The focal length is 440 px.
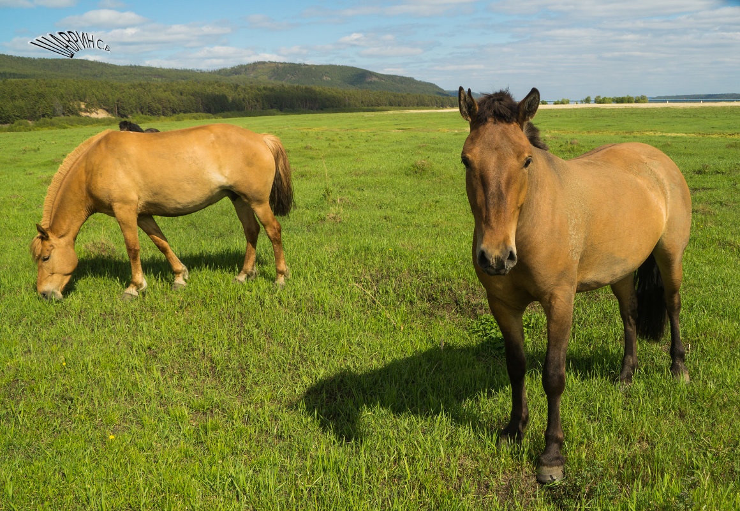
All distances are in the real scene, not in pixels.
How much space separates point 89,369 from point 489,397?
13.7ft

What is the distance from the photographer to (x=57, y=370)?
184 inches

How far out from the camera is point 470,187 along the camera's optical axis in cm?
272

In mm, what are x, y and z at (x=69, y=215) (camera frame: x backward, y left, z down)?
(-6879, 4740, -635)

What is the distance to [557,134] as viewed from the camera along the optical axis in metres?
37.0

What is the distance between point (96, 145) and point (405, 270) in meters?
5.33

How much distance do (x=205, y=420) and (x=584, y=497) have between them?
3.09 m

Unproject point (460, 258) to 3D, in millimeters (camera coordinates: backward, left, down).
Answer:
(-7188, -1489, 53)

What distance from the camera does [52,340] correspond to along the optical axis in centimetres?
539

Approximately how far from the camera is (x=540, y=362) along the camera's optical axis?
183 inches

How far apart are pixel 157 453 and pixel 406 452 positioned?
1.96 meters

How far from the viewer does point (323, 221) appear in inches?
439

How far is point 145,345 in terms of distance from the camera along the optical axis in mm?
5164

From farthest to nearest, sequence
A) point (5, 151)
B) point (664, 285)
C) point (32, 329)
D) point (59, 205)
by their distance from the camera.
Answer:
point (5, 151)
point (59, 205)
point (32, 329)
point (664, 285)

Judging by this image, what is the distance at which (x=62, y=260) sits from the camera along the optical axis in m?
6.72

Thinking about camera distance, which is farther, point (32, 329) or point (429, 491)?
point (32, 329)

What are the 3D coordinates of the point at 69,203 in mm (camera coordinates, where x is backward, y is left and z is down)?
(-6824, 4712, -820)

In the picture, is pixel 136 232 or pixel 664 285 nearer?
pixel 664 285

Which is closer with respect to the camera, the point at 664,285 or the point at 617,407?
the point at 617,407

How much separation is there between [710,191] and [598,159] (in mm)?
11846

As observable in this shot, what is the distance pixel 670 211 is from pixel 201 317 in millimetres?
5576

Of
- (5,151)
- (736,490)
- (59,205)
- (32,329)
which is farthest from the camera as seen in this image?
(5,151)

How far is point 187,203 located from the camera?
7.11 meters
